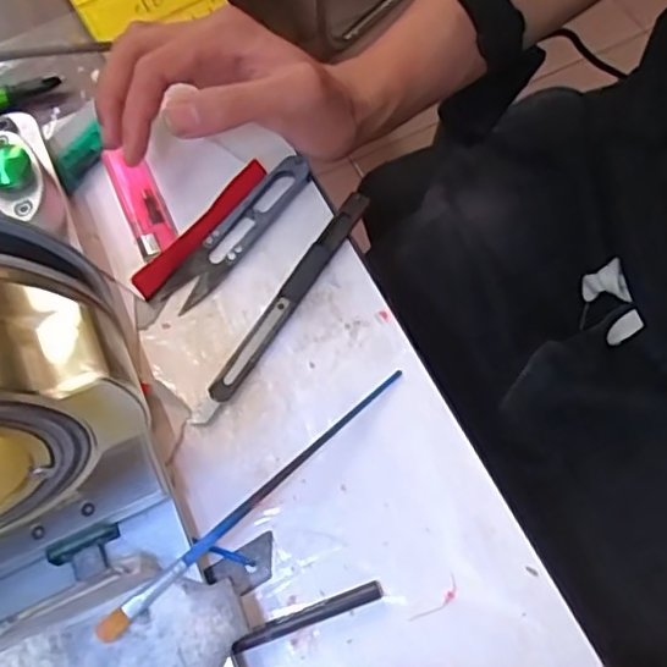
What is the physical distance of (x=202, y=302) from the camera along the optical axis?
0.354m

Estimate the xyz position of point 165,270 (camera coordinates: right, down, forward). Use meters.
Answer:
(-0.085, -0.032, 0.357)

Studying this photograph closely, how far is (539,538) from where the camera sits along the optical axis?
39.8cm

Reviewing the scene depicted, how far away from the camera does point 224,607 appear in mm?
265

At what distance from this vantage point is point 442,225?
1.537 ft

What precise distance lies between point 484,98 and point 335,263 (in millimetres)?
154

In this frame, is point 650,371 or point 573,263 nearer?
point 650,371

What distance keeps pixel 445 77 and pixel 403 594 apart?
260 millimetres

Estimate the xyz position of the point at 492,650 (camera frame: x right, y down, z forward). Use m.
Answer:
(0.063, 0.125, 0.280)

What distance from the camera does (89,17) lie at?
0.431 meters

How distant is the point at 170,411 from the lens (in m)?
0.328

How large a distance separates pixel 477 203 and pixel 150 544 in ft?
1.024

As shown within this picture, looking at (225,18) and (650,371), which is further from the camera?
(650,371)

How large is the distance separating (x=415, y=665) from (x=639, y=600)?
5.76 inches

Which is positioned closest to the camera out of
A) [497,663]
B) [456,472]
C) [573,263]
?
[497,663]

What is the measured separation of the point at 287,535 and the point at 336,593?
32 mm

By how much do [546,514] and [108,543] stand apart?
0.798ft

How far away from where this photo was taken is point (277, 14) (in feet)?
4.608

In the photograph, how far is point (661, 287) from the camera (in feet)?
1.342

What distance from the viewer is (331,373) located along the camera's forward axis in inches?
13.19

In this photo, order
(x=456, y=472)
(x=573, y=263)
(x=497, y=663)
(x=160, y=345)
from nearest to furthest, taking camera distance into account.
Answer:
(x=497, y=663)
(x=456, y=472)
(x=160, y=345)
(x=573, y=263)

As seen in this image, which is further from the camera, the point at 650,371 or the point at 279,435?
the point at 650,371

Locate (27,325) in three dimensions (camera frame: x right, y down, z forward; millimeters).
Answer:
(-72, -2, 167)
